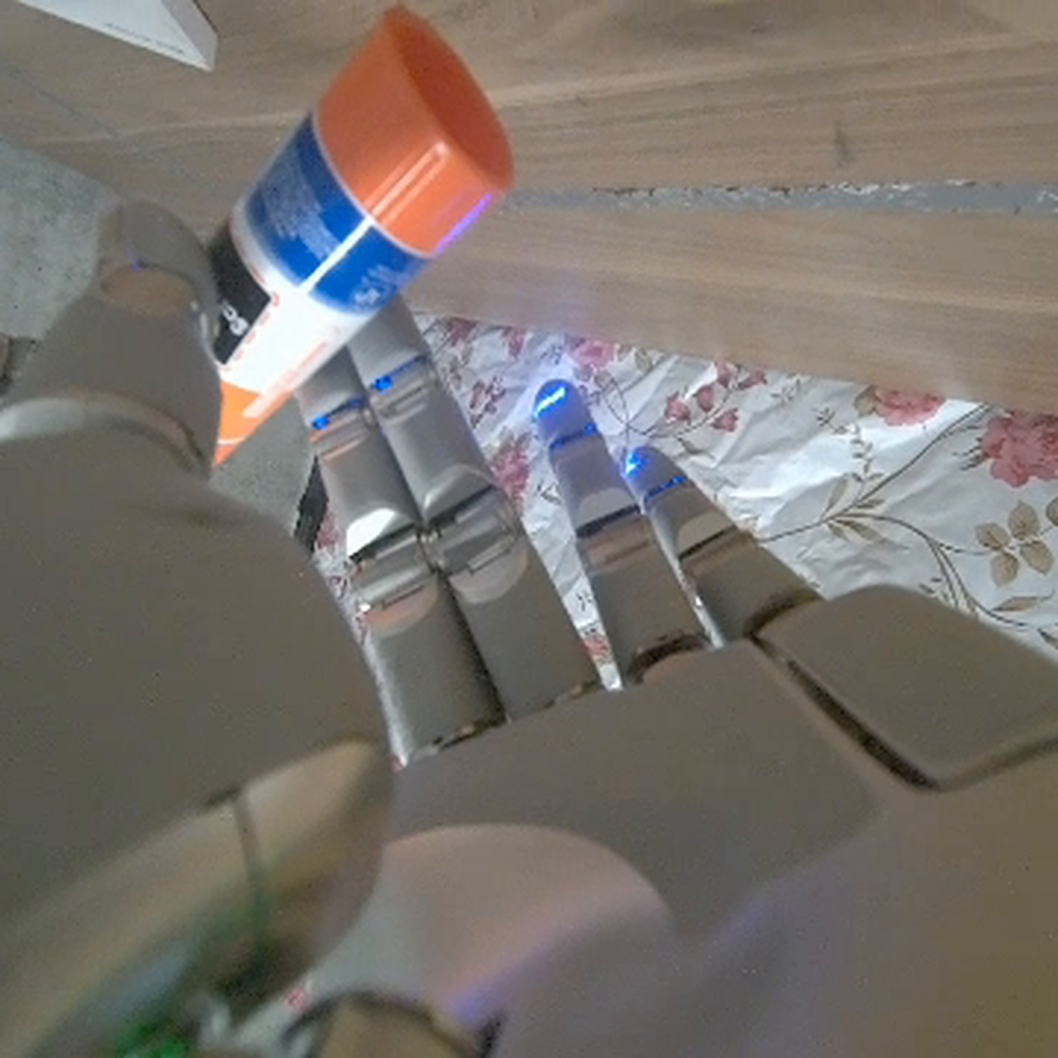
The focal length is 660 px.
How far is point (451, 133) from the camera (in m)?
0.091
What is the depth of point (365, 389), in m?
0.129
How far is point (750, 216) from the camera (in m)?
0.308
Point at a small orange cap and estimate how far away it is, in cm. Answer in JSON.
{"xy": [415, 142], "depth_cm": 9.1}
